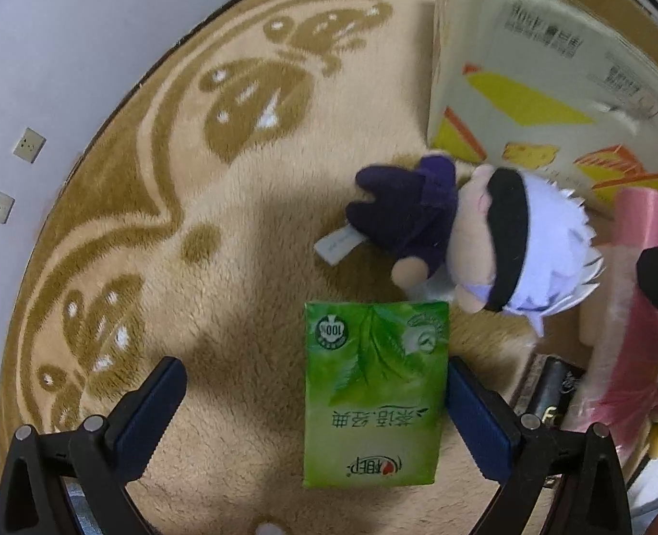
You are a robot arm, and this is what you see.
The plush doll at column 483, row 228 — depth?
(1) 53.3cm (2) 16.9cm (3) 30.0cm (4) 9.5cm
4
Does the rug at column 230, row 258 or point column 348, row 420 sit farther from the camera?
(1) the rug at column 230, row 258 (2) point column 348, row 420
1
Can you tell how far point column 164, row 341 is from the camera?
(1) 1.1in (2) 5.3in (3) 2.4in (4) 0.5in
2
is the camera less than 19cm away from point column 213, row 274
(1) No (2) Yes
2
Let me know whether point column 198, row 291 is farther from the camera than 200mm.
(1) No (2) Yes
1
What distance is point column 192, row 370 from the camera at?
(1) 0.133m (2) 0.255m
1
